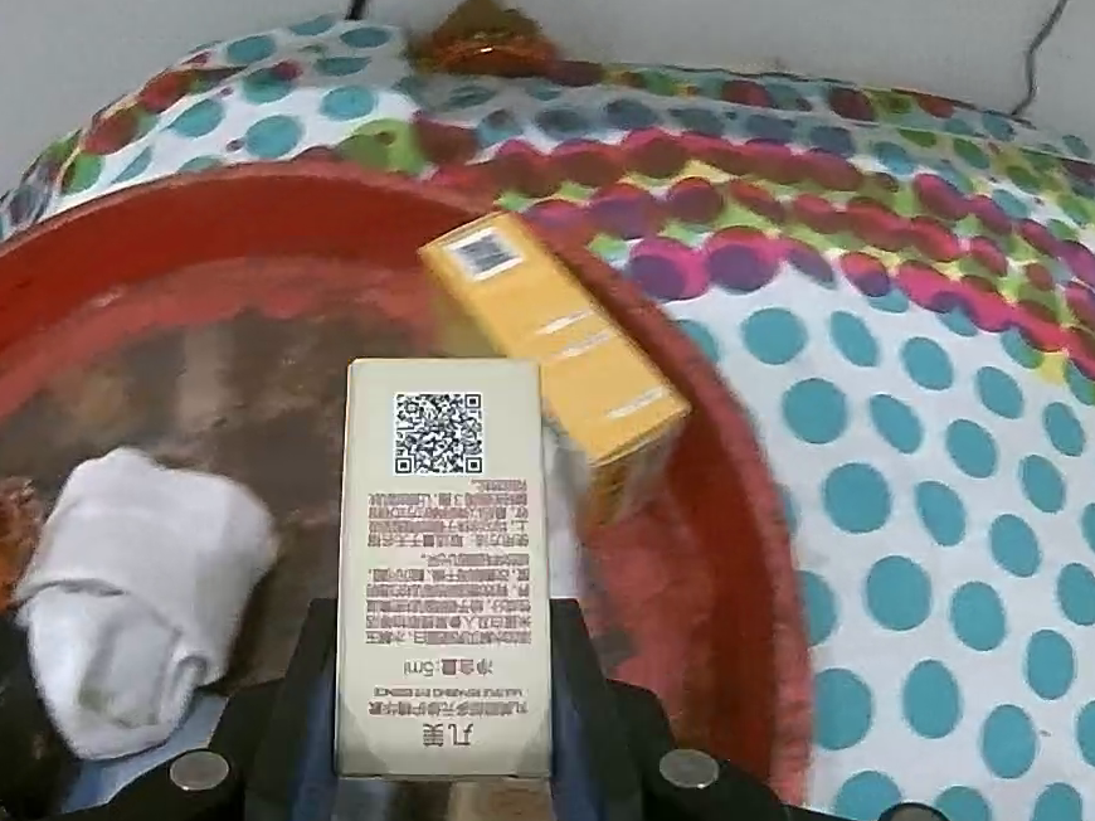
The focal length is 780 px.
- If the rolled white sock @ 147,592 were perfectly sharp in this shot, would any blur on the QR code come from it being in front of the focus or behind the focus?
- In front of the focus.
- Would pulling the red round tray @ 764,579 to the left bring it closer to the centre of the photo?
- Yes.
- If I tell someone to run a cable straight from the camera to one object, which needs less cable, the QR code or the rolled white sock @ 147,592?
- The QR code.
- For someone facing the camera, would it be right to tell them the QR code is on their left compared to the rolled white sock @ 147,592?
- Yes.
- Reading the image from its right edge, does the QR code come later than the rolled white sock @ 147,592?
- No.
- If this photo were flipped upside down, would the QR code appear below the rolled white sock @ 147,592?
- Yes.
